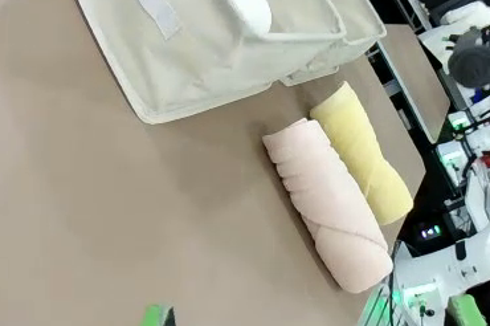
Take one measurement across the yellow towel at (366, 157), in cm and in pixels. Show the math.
Real size ≈ 20.9 cm
Edge pixels: (329, 98), (403, 215)
Apparent size = √((403 − 329)² + (215 − 98)²) = 138 px
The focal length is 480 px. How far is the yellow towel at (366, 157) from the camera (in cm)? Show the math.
Distance = focal length × real size / apparent size = 480 × 20.9 / 138 = 72.7 cm
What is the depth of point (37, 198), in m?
0.289
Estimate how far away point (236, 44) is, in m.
0.366
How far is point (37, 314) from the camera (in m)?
0.256
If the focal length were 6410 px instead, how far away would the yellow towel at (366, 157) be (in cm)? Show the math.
Distance = focal length × real size / apparent size = 6410 × 20.9 / 138 = 970.8 cm
